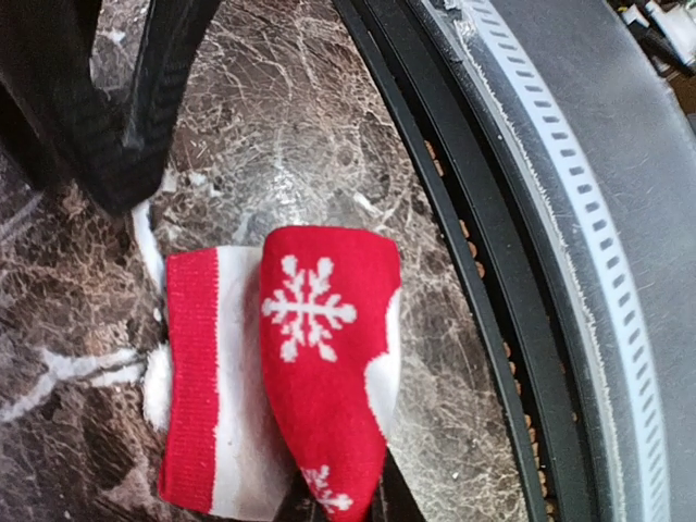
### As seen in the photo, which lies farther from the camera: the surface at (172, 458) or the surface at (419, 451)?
The surface at (419, 451) is deeper.

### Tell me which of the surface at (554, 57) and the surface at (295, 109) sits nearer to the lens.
The surface at (295, 109) is nearer.

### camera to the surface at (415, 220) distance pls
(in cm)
Roughly 13.3 cm.

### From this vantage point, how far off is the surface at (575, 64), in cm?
Roughly 22.0 cm from the viewpoint.

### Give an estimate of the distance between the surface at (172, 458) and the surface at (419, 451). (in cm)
Best guess: 7.6 cm.

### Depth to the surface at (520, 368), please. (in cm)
13.5 cm from the camera.

